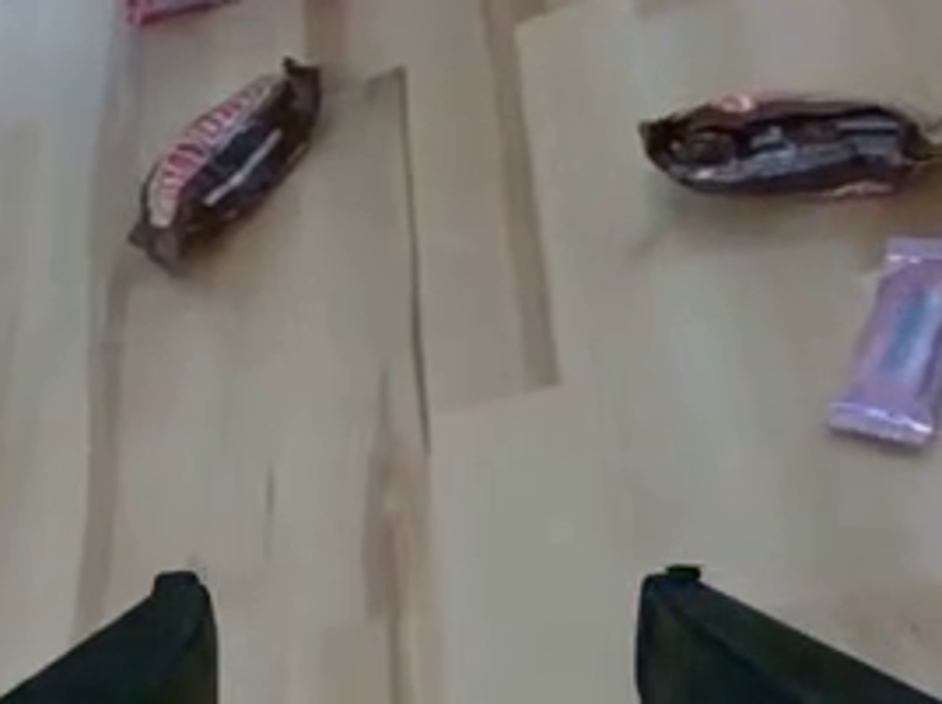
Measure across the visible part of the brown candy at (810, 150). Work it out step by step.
Real span ≈ 2.5 cm
Opposite edges: (810, 99), (810, 190)
Span in the image = 190 − 99 = 91 px
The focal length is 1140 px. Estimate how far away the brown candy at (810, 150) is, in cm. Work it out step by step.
Depth = focal length × real span / span in the image = 1140 × 2.5 / 91 = 31.3 cm
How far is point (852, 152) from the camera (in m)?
0.313
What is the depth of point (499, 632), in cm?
31.7
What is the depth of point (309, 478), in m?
0.368
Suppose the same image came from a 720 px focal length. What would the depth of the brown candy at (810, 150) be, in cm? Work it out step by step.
Depth = focal length × real span / span in the image = 720 × 2.5 / 91 = 19.8 cm
